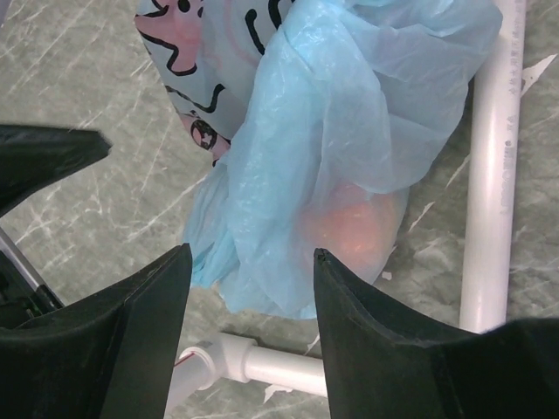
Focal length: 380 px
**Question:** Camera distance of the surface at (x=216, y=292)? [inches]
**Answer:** 13.2 in

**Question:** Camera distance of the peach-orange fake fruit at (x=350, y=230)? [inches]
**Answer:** 8.4 in

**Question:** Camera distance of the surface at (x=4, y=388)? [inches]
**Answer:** 1.9 in

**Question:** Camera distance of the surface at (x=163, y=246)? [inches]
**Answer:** 14.0 in

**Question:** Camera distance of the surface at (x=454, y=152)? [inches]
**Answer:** 10.3 in

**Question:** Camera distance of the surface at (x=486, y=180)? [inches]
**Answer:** 9.1 in

